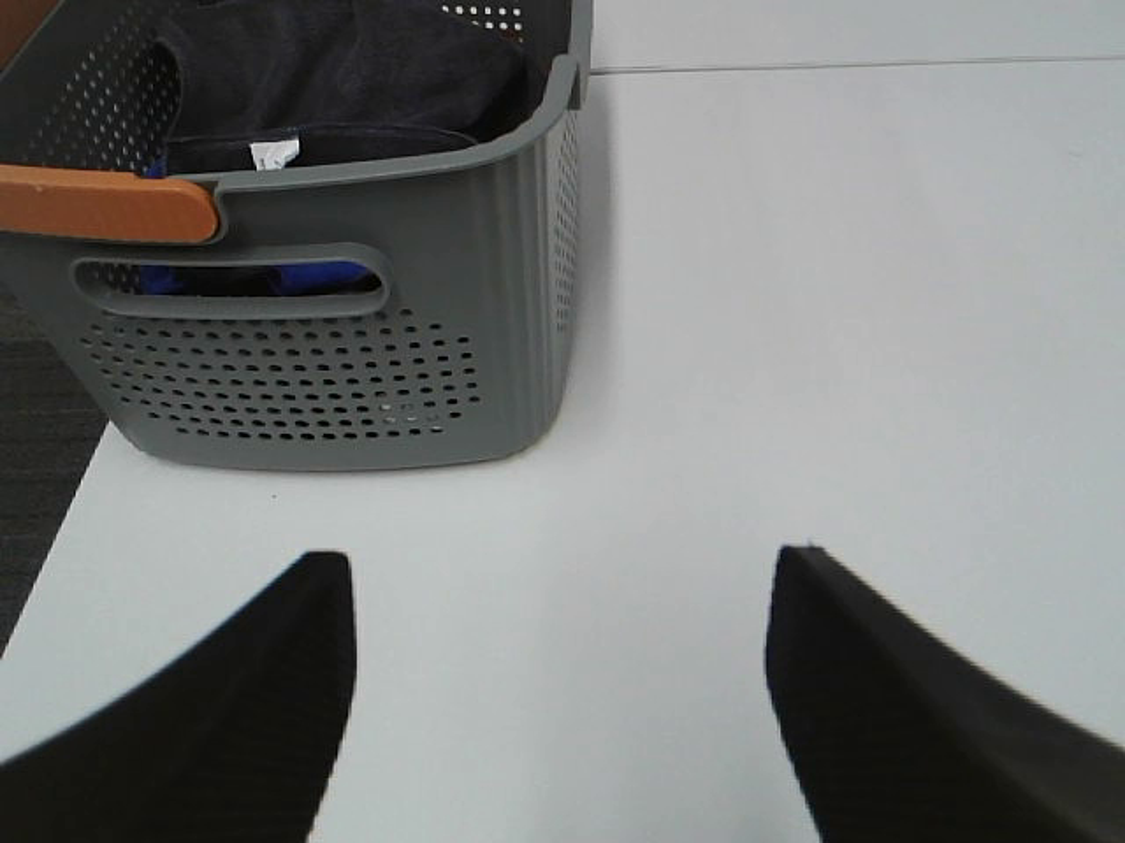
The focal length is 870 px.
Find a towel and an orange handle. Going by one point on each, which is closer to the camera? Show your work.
Towel: at (336, 79), depth ≈ 51.4 cm
Orange handle: at (106, 201), depth ≈ 29.4 cm
Depths: 29.4 < 51.4
Answer: orange handle
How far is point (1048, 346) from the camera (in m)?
0.481
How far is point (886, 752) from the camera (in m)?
0.085
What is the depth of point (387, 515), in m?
0.428
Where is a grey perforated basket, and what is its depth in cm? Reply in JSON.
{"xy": [354, 352], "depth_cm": 36.7}
